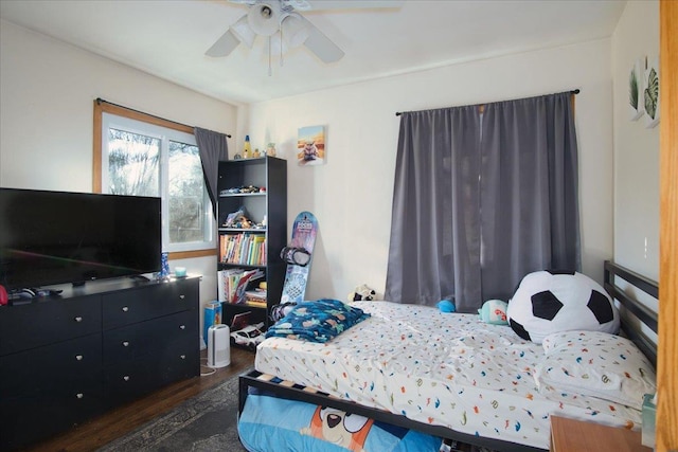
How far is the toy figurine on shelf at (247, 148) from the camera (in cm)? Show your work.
Edges: (247, 134), (247, 158)
Real size ≈ 24.9 cm
Apparent size = 158 - 134 = 24 px
Focal length ≈ 350 px
Depth = focal length × real size / apparent size = 350 × 24.9 / 24 = 363.1 cm
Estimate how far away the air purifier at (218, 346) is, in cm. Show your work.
Edges: (219, 324), (218, 368)
Real size ≈ 38.6 cm
Apparent size = √((219 - 218)² + (368 - 324)²) = 44 px
Depth = focal length × real size / apparent size = 350 × 38.6 / 44 = 307.0 cm
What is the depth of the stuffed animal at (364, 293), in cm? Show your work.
Edges: (349, 295), (377, 294)
Real size ≈ 25.7 cm
Apparent size = √((377 - 349)² + (295 - 294)²) = 28 px
Depth = focal length × real size / apparent size = 350 × 25.7 / 28 = 321.2 cm
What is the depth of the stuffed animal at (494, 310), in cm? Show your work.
Edges: (478, 312), (506, 312)
Real size ≈ 19.5 cm
Apparent size = 506 - 478 = 28 px
Depth = focal length × real size / apparent size = 350 × 19.5 / 28 = 243.8 cm
